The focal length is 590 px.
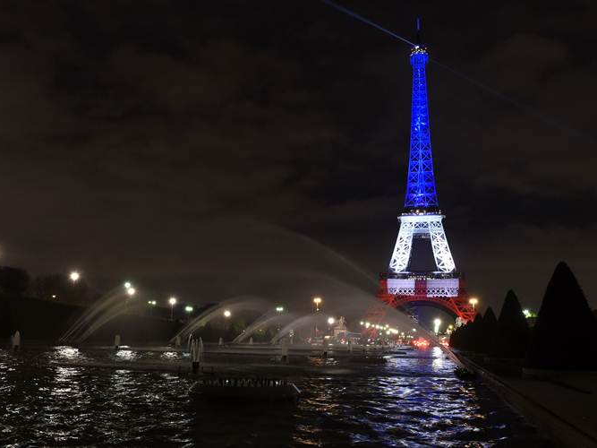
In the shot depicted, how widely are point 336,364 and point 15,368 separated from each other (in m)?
18.3

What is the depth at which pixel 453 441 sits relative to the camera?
12570 mm

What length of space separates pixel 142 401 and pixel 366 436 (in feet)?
24.1

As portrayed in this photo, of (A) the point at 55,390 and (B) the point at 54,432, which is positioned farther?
(A) the point at 55,390

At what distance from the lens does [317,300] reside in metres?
76.7

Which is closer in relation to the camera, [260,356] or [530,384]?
[530,384]

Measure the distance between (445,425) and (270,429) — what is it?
439 centimetres

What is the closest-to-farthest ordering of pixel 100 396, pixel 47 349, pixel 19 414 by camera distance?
pixel 19 414 → pixel 100 396 → pixel 47 349

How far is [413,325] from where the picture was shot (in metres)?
78.8

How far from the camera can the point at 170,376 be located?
2479cm

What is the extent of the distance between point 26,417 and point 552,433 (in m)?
12.1

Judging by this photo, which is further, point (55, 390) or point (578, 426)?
point (55, 390)

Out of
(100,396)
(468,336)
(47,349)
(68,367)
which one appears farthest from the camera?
(468,336)

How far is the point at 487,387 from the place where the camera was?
2368 cm

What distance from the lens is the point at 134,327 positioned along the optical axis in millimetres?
75832

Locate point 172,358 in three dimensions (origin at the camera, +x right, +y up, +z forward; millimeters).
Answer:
(-7878, -8418, 36897)

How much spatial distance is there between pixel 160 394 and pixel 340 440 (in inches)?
328

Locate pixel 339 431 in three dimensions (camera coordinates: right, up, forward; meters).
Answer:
(0.93, -4.69, 13.35)

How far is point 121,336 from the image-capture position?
72023 mm

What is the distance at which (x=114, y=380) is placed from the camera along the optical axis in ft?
74.0

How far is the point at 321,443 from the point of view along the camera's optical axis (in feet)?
39.3

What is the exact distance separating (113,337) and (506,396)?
59.8 m

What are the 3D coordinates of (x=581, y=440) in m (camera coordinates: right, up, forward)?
(5.30, -4.05, 11.01)
